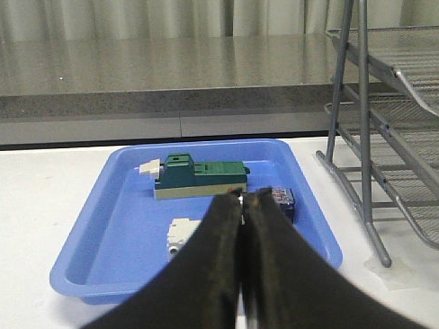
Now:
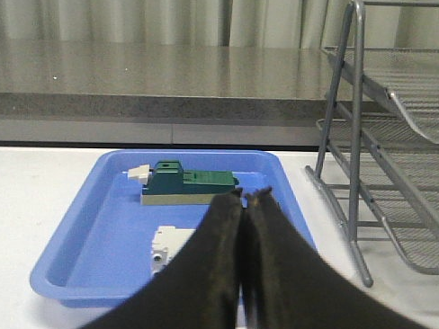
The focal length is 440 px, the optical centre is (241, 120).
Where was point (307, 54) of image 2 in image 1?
[312, 39]
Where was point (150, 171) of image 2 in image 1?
[161, 165]
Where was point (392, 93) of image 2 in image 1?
[398, 72]
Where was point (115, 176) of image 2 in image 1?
[127, 172]
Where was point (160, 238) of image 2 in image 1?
[175, 231]
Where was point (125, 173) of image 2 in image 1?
[137, 169]
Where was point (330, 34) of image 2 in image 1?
[334, 19]
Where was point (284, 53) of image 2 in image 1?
[289, 40]
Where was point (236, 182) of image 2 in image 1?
[247, 172]
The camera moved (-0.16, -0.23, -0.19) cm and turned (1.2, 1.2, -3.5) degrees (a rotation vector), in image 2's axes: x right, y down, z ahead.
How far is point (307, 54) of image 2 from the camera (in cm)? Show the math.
Same point in image 1: (312, 39)
Lens distortion: small
With the camera's turn undone = (312, 39) rotated by (-1.2, -1.2, 3.5) degrees = (307, 53)
Shift in y = 53 - 54 = -1 px, too small to triangulate
Depth by eye ≈ 118.9 cm
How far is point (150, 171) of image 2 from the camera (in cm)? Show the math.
Same point in image 1: (161, 165)
Lens distortion: small
With the camera's turn undone = (161, 165) rotated by (-1.2, -1.2, 3.5) degrees = (148, 169)
Shift in x = 148 - 150 = -2 px, too small to triangulate
Depth by eye ≈ 57.9 cm
